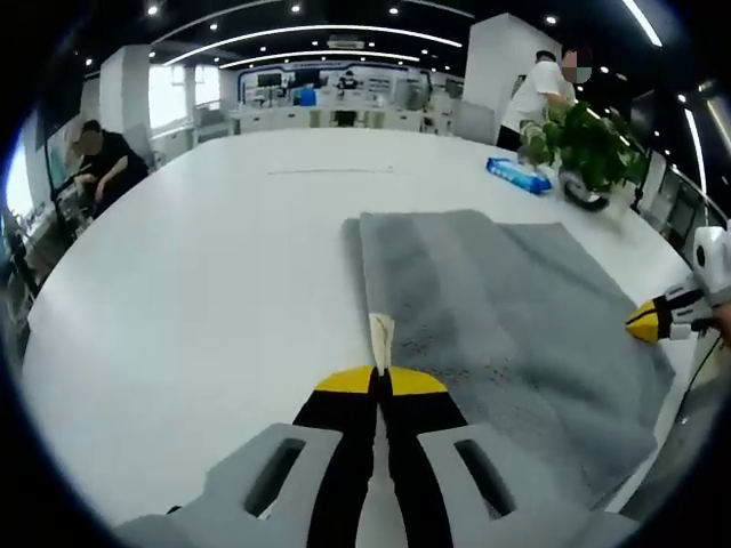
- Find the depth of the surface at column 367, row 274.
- 0.192 m
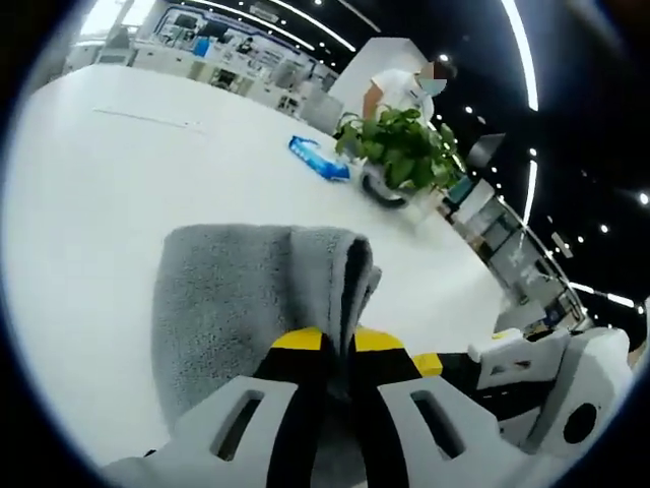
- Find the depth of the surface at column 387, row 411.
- 0.047 m
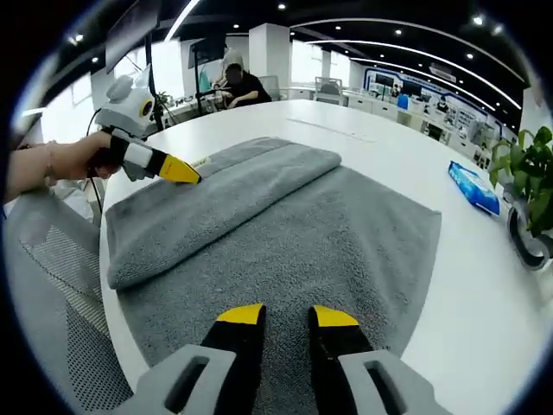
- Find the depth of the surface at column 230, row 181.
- 0.225 m
